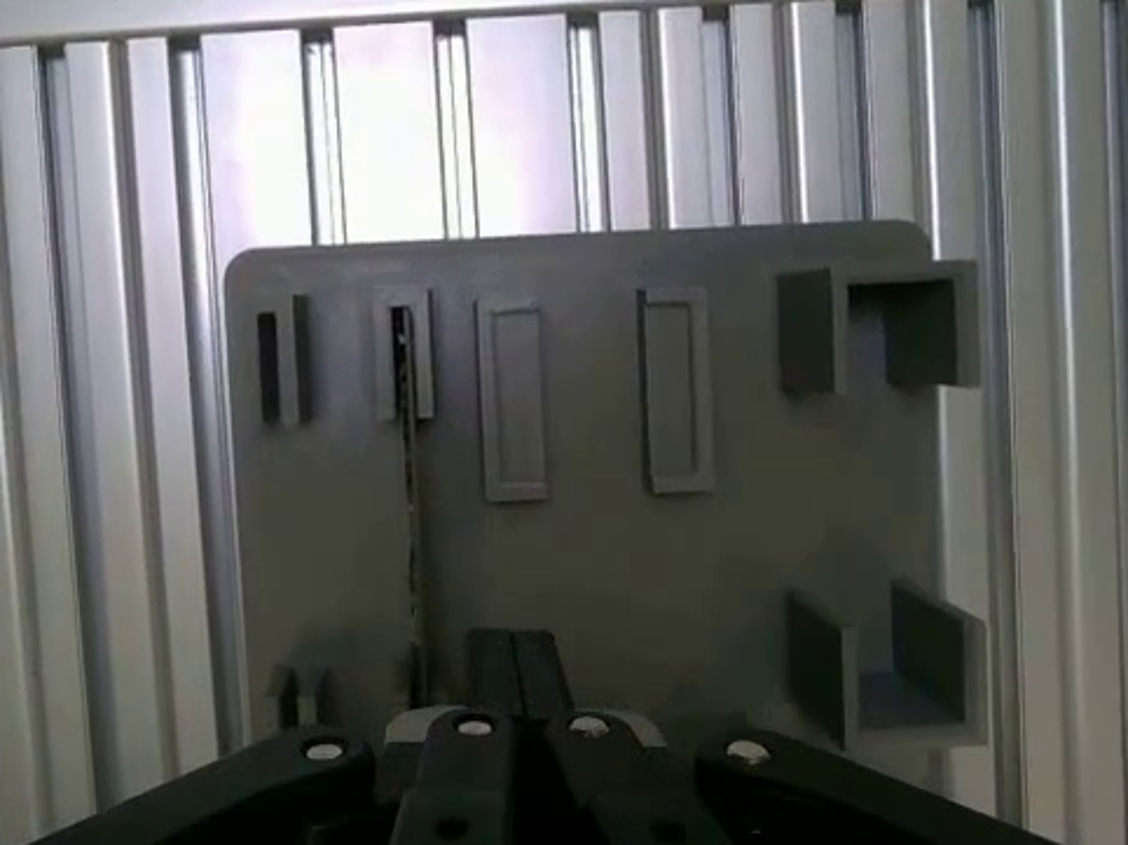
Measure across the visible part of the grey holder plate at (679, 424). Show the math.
Actual span ≈ 20.7 cm
Opposite edges: (238, 498), (936, 483)
Apparent span = sqrt((936 - 238)^2 + (498 - 483)^2) = 698 px
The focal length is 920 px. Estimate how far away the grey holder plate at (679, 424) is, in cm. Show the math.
Distance = focal length * actual span / apparent span = 920 * 20.7 / 698 = 27.3 cm
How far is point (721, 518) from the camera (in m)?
0.271
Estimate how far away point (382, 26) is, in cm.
27.4
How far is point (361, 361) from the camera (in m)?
0.269
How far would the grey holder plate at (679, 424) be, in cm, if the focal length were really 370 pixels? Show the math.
Distance = focal length * actual span / apparent span = 370 * 20.7 / 698 = 11.0 cm
